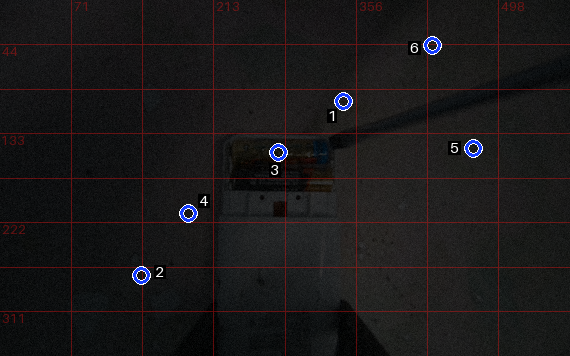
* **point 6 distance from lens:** 11 cm
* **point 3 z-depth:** 9 cm
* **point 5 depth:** 11 cm
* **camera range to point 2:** 10 cm
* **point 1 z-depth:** 10 cm
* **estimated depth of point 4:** 10 cm
